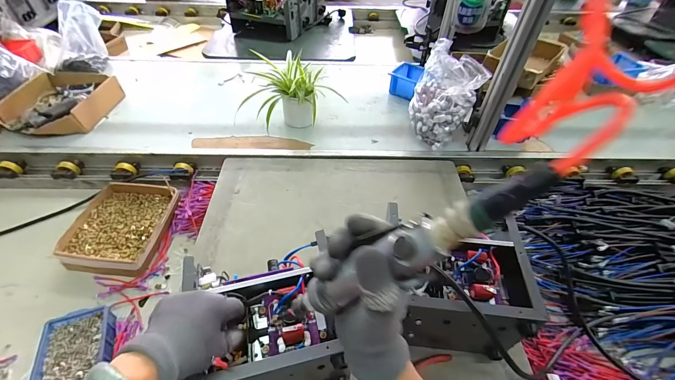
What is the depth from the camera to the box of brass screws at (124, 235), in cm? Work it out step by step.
Opposite edges: (53, 253), (180, 195)
Real span parallel to the image plane ≈ 32.4 cm
Span in pixels = sqrt((180 - 53)^2 + (253 - 195)^2) = 140 px
Focal length ≈ 310 px
Depth = focal length * real span / span in pixels = 310 * 32.4 / 140 = 71.7 cm
